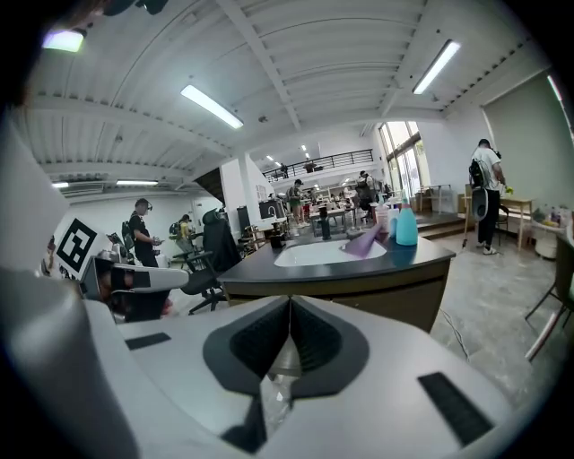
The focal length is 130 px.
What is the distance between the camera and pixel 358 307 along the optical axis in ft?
1.149

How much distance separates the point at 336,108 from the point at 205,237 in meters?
3.251

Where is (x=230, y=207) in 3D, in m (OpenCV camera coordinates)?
(-1.663, -0.614, 3.542)

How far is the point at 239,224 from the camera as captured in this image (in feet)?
12.135

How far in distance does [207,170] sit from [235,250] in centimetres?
331.6

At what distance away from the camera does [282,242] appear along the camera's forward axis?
0.757m

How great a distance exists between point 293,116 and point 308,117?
20.60 inches

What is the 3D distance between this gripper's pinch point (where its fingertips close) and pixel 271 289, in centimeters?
32.5

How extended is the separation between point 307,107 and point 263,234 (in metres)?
2.918

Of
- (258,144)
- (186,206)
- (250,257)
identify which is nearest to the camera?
(250,257)

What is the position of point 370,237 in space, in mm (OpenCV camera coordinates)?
(372, 34, 572)

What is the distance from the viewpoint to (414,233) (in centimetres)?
38.0

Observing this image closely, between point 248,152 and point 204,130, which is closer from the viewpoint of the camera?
point 204,130

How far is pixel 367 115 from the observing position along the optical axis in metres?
2.108

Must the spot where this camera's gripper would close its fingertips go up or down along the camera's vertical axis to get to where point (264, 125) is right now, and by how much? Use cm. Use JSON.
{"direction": "up", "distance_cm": 223.6}

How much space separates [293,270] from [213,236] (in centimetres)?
130.0

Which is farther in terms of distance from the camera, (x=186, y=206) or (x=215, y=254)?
(x=186, y=206)

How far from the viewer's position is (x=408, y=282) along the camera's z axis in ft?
0.973

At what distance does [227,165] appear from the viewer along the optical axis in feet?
11.449

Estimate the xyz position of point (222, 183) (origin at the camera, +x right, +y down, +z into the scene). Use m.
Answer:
(-1.858, -1.282, 3.411)

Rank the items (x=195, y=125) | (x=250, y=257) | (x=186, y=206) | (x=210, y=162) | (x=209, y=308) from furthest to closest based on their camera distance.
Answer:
(x=186, y=206) > (x=210, y=162) > (x=195, y=125) > (x=209, y=308) > (x=250, y=257)

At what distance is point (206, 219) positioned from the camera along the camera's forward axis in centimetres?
143.8

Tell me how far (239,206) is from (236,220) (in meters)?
0.424

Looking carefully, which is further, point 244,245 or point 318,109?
point 244,245

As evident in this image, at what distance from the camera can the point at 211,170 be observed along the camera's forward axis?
11.548 feet

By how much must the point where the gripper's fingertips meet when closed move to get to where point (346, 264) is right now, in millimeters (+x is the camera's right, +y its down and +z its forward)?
(180, 55, 284)

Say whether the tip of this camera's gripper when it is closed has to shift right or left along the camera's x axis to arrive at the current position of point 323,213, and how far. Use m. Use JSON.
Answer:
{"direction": "right", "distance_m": 0.185}
